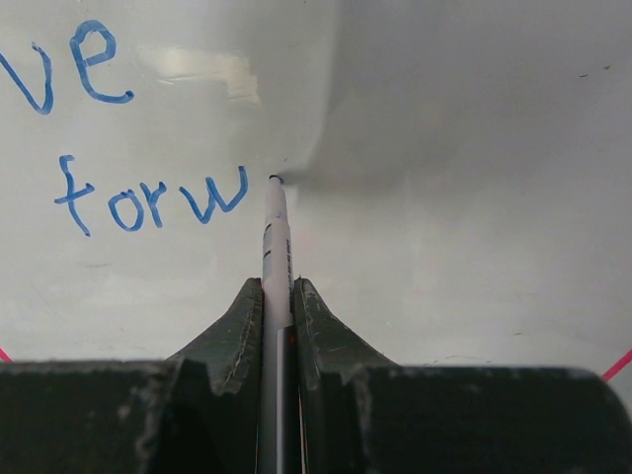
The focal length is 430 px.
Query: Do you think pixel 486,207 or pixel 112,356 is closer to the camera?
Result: Pixel 486,207 is closer.
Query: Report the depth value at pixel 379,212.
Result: Around 7.7 in.
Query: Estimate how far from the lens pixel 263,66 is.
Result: About 5.8 in.
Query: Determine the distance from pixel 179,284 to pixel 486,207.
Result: Around 6.4 in.
